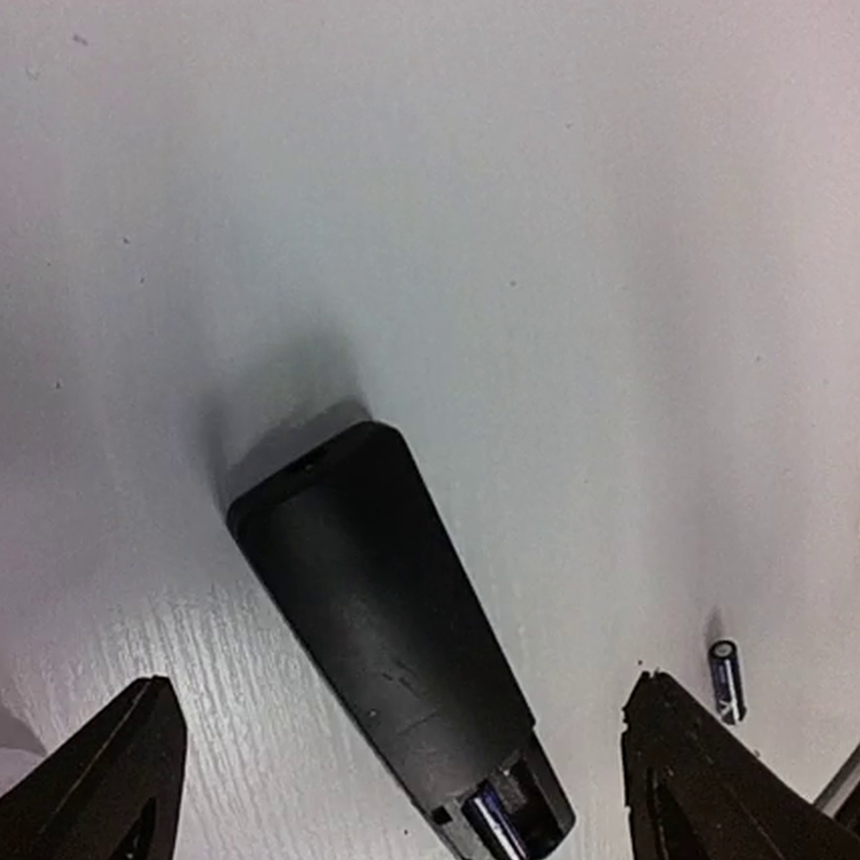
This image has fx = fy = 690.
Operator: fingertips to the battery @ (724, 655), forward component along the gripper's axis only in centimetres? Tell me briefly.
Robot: Roughly 9.4 centimeters ahead of the tips.
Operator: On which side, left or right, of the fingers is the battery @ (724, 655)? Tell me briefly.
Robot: Going by the photo, right.
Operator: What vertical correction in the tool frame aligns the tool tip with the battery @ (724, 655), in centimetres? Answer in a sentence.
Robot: It's 10.5 centimeters down in the gripper's frame.
